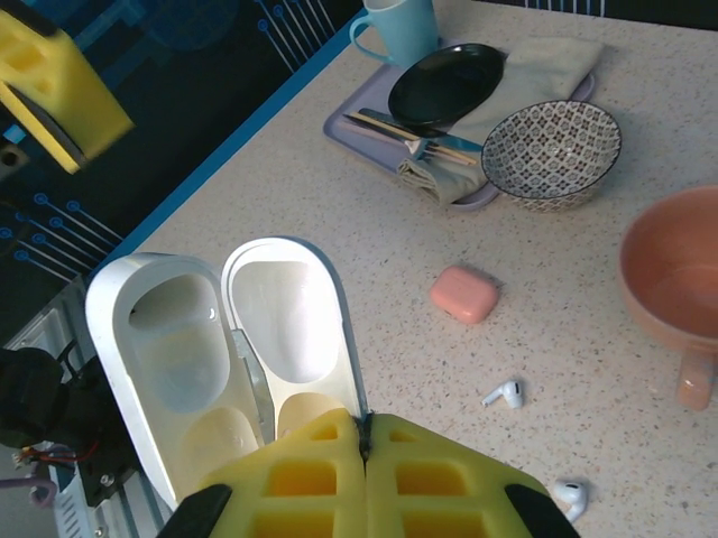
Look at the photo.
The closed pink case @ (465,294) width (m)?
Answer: Around 0.057 m across.
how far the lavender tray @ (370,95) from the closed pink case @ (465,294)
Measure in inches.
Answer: About 14.9 in apart.
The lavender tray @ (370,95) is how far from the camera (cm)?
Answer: Close to 64.2 cm.
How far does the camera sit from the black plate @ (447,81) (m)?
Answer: Around 0.564 m.
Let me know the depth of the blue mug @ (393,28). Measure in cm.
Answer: Around 57.2 cm.
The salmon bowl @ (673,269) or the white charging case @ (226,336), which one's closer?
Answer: Closer: the white charging case
